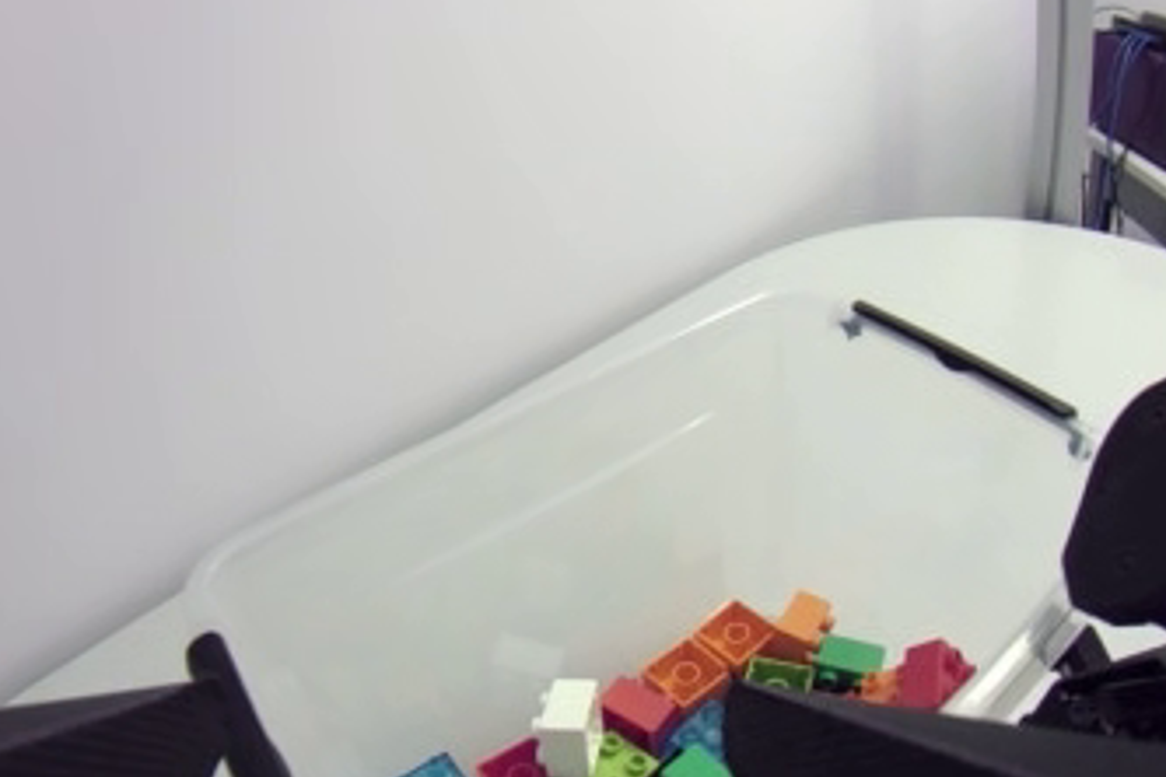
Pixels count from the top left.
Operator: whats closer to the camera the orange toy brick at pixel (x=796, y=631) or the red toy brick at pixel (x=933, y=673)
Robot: red toy brick
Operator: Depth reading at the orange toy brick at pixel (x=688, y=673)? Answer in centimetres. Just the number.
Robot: 36.4
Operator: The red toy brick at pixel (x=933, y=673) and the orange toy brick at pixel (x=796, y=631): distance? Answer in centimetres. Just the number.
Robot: 8.5
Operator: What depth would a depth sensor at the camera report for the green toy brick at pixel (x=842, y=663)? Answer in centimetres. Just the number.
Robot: 33.2
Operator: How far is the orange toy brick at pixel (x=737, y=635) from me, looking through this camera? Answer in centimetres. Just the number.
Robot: 37.4
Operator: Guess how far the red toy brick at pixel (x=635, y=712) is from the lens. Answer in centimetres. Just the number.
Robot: 33.9
